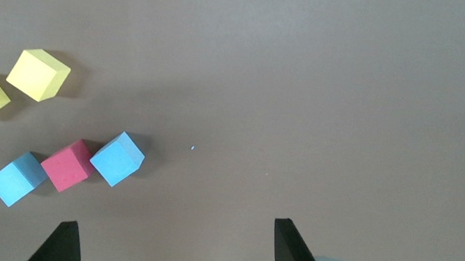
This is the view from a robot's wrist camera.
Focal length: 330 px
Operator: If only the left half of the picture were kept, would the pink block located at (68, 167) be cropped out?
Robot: no
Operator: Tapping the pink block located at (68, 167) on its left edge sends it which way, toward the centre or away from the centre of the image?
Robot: toward the centre
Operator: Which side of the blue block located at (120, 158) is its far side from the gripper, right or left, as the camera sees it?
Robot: left
